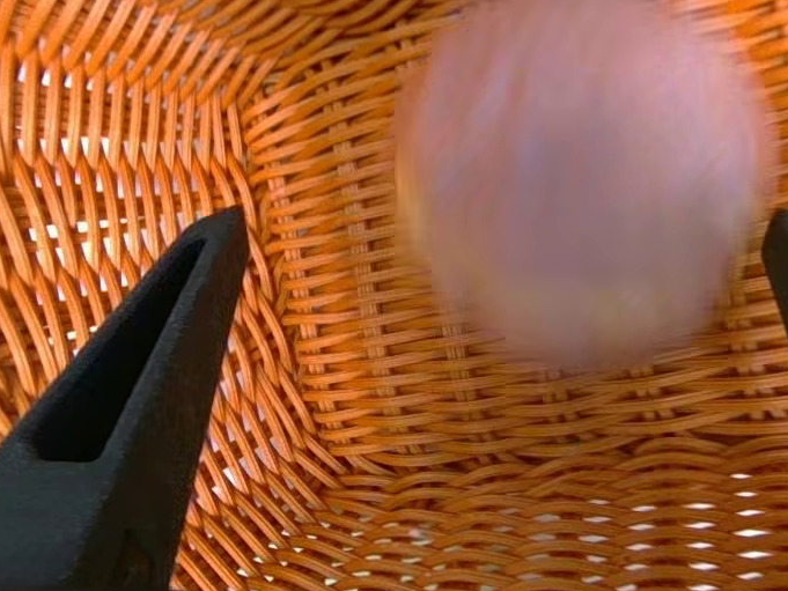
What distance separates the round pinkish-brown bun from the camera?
about 0.177 metres
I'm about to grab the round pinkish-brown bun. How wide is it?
about 0.093 metres
